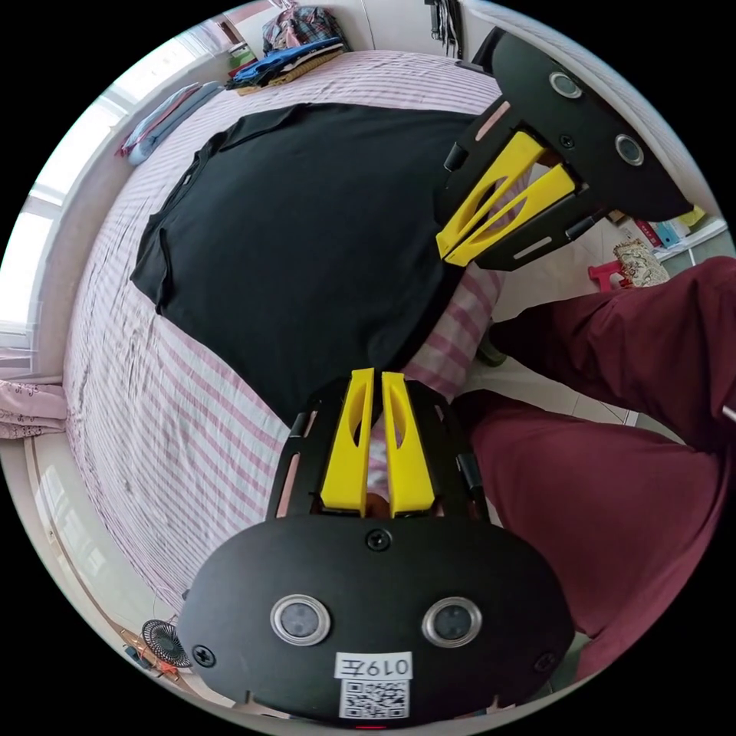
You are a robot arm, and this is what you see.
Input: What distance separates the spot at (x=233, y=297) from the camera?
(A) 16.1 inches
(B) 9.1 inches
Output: (B)
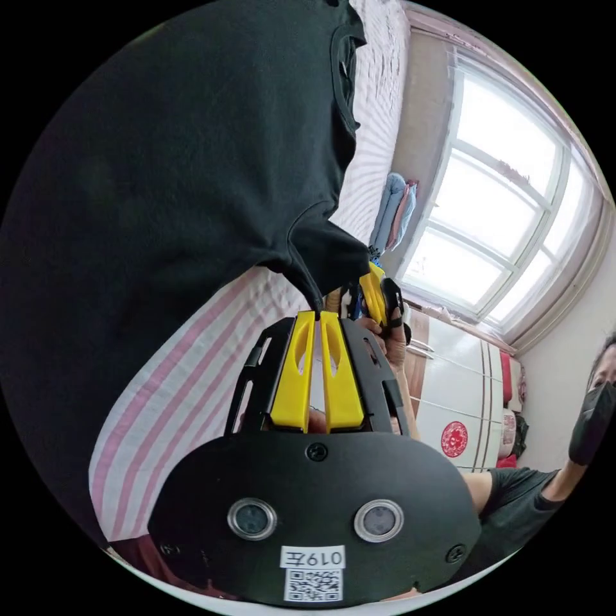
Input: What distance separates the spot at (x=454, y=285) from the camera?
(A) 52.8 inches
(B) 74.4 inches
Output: (B)
